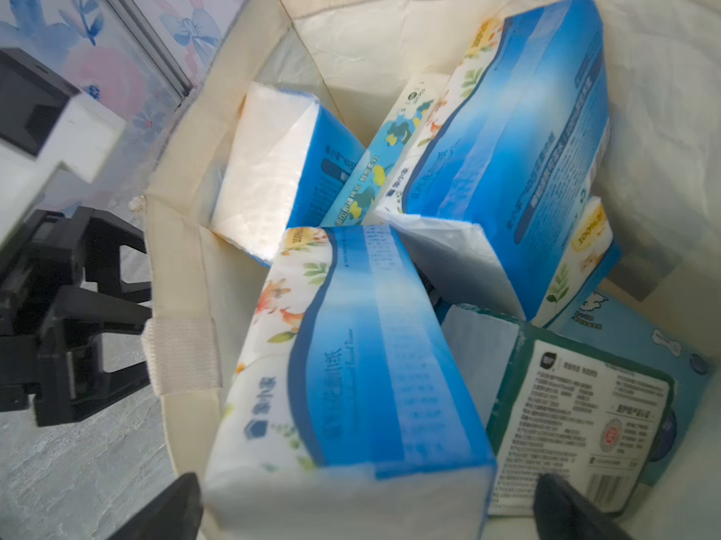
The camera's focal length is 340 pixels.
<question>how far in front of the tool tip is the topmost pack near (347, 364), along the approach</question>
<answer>It's 16mm.</answer>
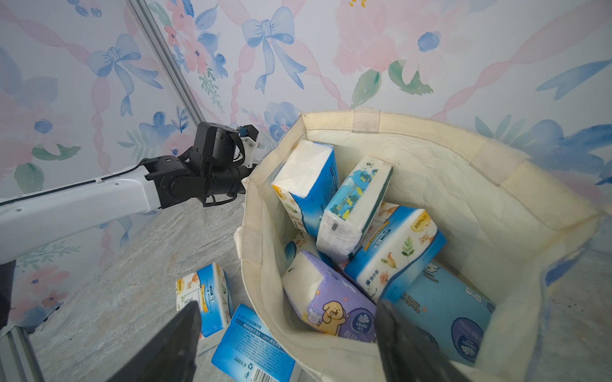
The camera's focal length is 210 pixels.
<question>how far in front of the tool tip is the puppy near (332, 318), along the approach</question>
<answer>It's 86mm.</answer>
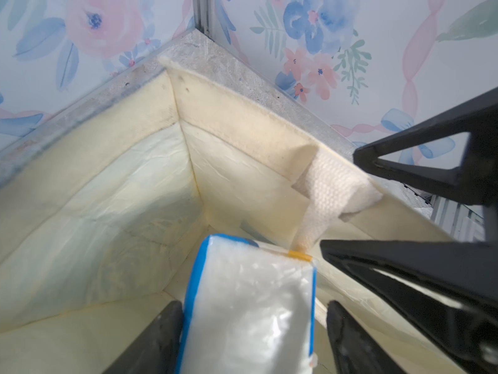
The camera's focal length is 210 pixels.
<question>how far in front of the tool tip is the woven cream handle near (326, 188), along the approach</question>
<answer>It's 33mm.</answer>
